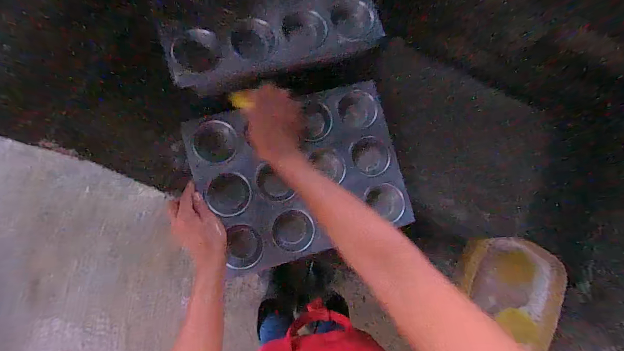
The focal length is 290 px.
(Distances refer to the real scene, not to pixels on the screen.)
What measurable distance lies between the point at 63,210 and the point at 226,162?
107.8 cm

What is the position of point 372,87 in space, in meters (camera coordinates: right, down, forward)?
(0.106, -0.153, 0.506)

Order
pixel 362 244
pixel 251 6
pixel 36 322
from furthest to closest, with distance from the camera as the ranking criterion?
pixel 36 322 → pixel 251 6 → pixel 362 244

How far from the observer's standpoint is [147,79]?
1.441ft

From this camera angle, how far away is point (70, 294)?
109.8 cm

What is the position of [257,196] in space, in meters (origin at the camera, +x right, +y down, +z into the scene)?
(-0.090, 0.035, 0.479)

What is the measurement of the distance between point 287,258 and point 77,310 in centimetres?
112.3

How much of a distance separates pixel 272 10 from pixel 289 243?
36.9cm

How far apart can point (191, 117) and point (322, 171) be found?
0.743 ft

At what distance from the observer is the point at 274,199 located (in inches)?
18.92

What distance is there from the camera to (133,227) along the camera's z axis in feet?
3.86

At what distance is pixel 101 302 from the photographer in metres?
1.12

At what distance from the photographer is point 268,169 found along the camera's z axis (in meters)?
0.48

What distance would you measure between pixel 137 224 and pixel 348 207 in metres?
1.12

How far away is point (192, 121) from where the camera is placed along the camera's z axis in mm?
458

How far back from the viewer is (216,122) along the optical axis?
1.525ft

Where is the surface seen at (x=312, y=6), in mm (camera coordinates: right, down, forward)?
(0, -270, 465)

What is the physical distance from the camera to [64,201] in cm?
114.1

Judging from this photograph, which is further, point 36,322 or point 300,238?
point 36,322

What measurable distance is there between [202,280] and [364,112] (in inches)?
14.54

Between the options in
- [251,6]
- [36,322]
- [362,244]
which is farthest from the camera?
[36,322]

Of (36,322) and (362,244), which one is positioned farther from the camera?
(36,322)

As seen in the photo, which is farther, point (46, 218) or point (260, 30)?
point (46, 218)
